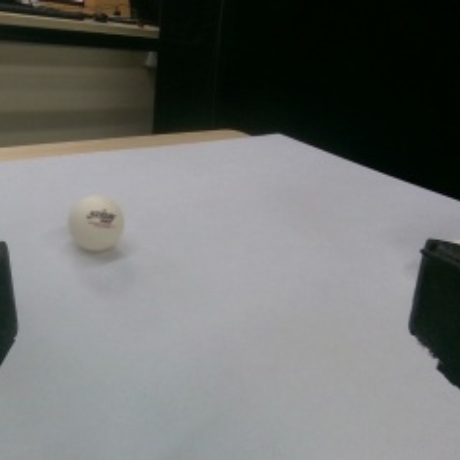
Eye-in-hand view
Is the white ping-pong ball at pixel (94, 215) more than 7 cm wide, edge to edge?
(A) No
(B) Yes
(A) No
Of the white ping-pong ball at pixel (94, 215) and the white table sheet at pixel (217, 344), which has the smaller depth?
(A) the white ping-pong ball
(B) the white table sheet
(B) the white table sheet
